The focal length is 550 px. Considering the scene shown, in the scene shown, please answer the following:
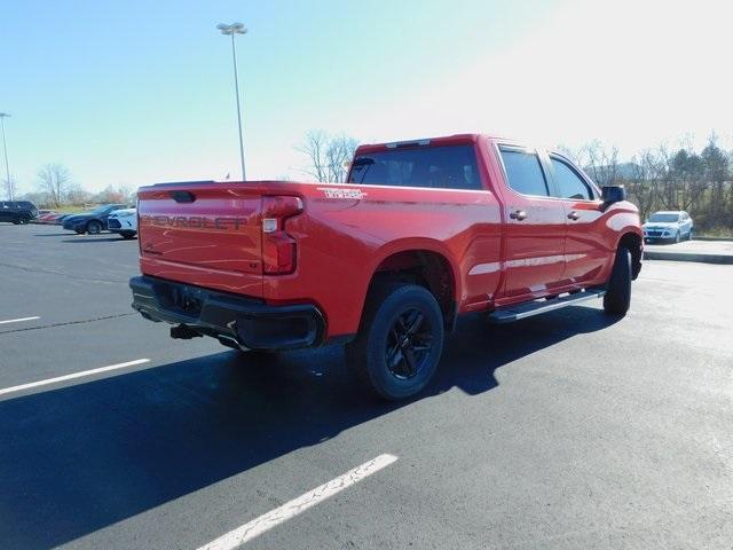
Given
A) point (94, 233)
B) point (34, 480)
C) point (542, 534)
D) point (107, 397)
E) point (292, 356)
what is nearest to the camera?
point (542, 534)

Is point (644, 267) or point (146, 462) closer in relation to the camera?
point (146, 462)

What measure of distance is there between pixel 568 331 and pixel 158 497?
4.87m

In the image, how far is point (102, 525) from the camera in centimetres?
261

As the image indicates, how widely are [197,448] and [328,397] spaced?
3.81 ft

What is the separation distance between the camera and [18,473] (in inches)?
122

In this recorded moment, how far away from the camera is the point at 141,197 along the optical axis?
14.8 ft

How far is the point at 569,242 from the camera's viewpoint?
19.0ft

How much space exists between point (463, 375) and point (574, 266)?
2076mm

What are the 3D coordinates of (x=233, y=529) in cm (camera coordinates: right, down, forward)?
(-62, 118, 258)

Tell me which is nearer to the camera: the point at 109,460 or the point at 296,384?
the point at 109,460

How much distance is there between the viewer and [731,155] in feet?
116

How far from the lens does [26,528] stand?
2.58 meters

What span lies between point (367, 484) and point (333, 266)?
1.30 meters

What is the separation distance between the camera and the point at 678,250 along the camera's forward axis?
56.2 ft

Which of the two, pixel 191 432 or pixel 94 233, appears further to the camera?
pixel 94 233

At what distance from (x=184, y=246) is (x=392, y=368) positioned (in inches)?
69.3

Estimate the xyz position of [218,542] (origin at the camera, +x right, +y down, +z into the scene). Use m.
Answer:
(-0.66, 1.20, 2.48)

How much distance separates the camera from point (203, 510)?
2.73 m

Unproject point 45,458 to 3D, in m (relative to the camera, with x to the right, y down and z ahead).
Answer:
(-1.91, 1.09, 3.29)

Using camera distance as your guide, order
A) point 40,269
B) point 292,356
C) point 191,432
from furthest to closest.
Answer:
point 40,269
point 292,356
point 191,432

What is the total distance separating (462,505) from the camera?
2754 mm

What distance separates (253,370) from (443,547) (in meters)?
2.90
